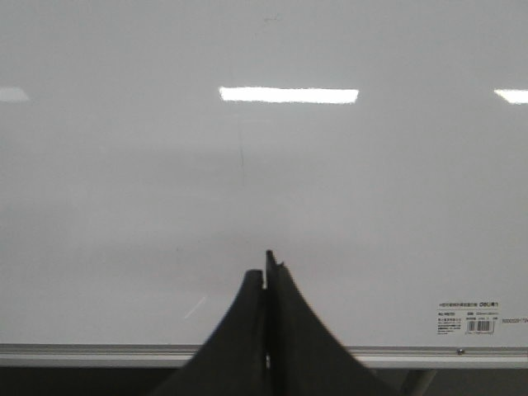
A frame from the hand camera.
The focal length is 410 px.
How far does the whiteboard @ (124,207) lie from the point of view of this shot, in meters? 0.307 m
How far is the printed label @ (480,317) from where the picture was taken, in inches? 13.2 in
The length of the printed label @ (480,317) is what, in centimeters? 5.1 cm
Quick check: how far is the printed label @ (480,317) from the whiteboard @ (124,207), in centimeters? 29.8 cm
